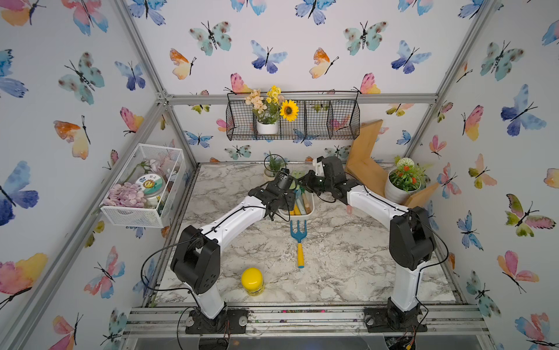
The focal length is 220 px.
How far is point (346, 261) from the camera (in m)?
0.890
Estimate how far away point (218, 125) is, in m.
1.081
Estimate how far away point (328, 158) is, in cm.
75.7
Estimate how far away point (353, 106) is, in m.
0.957
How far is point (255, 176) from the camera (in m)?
1.183
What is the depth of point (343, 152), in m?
1.224
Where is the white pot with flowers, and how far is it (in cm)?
(267, 109), 87.5 cm
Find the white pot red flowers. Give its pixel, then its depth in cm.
(407, 178), 84.1 cm
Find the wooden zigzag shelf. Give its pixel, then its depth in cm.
(372, 174), 108.9 cm
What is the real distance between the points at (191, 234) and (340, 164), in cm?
48.8
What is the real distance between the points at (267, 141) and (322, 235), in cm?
55.9
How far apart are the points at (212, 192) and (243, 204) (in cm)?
60.4
